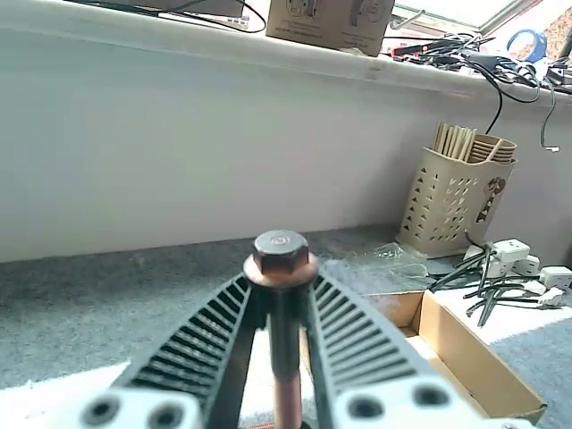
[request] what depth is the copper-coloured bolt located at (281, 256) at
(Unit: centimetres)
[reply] Around 11.3 centimetres.
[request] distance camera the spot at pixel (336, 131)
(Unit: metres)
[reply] I'd estimate 0.571 metres.
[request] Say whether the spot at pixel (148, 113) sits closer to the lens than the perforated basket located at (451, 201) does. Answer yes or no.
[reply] yes
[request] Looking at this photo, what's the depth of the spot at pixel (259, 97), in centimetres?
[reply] Around 49.2 centimetres.
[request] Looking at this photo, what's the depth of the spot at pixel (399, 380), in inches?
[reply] Estimated at 3.1 inches.
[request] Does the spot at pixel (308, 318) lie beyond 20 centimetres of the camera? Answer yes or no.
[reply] no
